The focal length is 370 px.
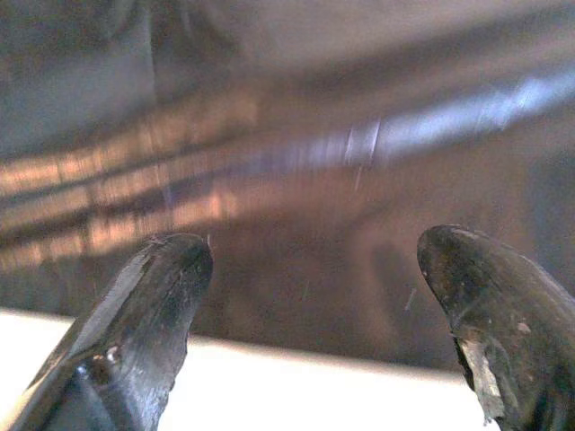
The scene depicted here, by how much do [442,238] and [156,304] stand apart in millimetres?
65

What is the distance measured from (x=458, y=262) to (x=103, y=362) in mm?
72

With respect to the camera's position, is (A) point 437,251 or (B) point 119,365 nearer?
(B) point 119,365

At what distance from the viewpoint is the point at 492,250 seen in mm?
73

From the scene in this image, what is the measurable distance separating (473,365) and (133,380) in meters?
0.06

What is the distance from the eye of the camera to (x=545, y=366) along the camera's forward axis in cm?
5.7

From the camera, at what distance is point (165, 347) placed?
0.07 meters

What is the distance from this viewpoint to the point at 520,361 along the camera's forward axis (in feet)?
0.21

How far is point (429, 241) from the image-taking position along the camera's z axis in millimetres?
90

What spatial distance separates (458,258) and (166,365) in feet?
0.22

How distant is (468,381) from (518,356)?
0.051 feet

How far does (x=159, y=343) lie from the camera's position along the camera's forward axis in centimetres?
6.8

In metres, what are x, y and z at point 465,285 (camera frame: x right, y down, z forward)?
(0.038, 0.016, 0.077)

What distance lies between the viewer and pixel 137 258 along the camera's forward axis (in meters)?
0.08

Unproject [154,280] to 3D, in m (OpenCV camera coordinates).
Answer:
(-0.026, 0.014, 0.070)

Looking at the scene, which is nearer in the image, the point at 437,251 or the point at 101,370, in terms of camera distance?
the point at 101,370

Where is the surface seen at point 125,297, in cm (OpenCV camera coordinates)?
(-2.9, 1.6, 6.5)

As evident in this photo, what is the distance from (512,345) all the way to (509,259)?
0.02 m

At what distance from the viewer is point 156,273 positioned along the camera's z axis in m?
0.07

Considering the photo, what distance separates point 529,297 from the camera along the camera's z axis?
0.204ft
